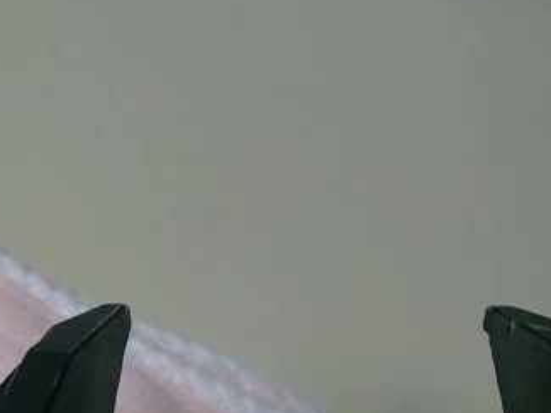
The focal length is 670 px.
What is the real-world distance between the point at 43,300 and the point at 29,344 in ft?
0.054

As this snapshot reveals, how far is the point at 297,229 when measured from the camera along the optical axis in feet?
0.841

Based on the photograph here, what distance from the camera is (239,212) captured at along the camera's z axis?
0.254 meters

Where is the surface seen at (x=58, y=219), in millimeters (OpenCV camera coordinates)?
(-76, 5, 230)

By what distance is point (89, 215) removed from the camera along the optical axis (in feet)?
0.770

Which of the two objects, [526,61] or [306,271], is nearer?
[306,271]

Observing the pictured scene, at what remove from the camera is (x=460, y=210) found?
28.7 cm

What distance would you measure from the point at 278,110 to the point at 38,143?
102mm

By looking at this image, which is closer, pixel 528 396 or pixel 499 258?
pixel 528 396

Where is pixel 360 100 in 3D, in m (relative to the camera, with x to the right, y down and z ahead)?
(0.038, -0.047, 0.313)

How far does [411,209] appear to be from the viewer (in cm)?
28.0

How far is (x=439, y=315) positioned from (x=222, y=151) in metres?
0.106

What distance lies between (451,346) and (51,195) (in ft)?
0.506

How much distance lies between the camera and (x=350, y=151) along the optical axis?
0.291 meters

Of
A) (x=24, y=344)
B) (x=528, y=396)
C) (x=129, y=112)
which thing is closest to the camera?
(x=528, y=396)

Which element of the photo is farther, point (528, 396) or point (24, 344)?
point (24, 344)

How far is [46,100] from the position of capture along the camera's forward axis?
0.859 ft

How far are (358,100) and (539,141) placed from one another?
0.092 metres

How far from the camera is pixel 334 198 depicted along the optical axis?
0.272m

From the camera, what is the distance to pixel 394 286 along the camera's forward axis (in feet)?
0.827

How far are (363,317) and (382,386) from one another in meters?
0.027

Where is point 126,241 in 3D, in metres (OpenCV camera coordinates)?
(-0.053, 0.013, 0.232)

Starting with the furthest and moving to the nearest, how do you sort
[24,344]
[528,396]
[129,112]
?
[129,112] → [24,344] → [528,396]
